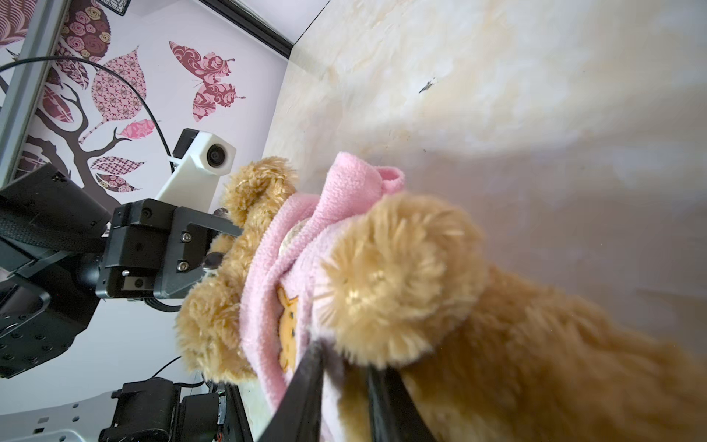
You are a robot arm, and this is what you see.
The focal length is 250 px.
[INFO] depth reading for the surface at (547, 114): 136mm
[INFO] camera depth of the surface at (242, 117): 697mm
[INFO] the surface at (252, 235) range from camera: 152mm
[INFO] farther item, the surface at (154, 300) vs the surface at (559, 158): the surface at (154, 300)
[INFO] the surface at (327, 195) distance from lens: 129mm
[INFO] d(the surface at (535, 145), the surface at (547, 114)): 17mm
